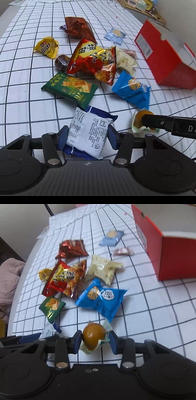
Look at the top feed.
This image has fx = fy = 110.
* **straight-line distance the white-and-blue snack packet at pixel (87, 130) to the red-yellow chip bag at pixel (93, 62):** 0.121 m
* **the red-yellow chip bag at pixel (93, 62)-the white-and-blue snack packet at pixel (87, 130) closer to camera:** the white-and-blue snack packet
* **closer to viewer the point at (170, 100) vs the point at (108, 144):** the point at (108, 144)
* **which nearer the point at (27, 75) vs the point at (162, 46):** the point at (27, 75)
* **dist the point at (96, 125) to the point at (170, 100):** 0.276 m
* **nearer the camera, the point at (96, 125) or the point at (158, 63):** the point at (96, 125)
